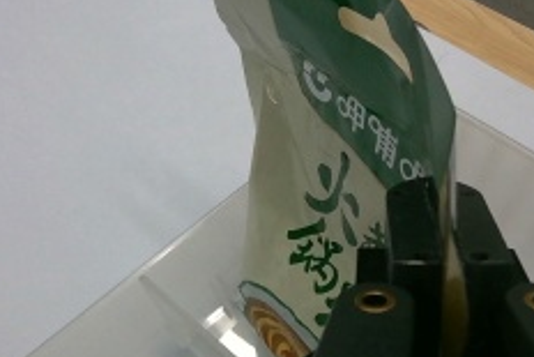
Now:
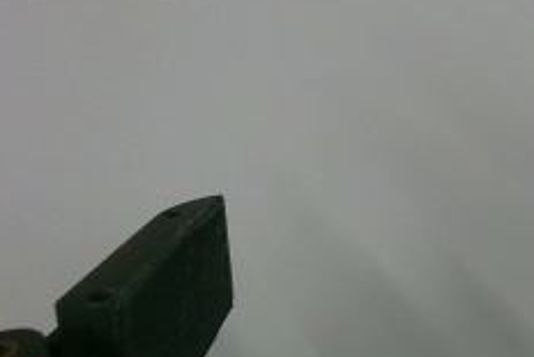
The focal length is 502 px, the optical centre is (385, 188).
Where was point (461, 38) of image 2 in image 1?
out of view
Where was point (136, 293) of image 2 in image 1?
on the gripper
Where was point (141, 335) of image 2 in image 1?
on the gripper
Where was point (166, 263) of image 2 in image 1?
on the gripper
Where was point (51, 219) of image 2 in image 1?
out of view
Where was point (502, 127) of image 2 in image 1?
out of view
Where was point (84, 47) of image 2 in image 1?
out of view
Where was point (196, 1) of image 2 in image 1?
out of view
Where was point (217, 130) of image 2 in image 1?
out of view
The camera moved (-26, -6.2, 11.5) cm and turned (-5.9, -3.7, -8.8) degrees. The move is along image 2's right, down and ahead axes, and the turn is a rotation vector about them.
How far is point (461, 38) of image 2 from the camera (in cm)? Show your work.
Match in image 1: out of view, so can't triangulate
Estimated depth ~ 18.4 cm
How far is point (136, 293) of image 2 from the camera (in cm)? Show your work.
Match in image 1: it moves with the camera, so can't triangulate
Estimated depth ~ 6.5 cm
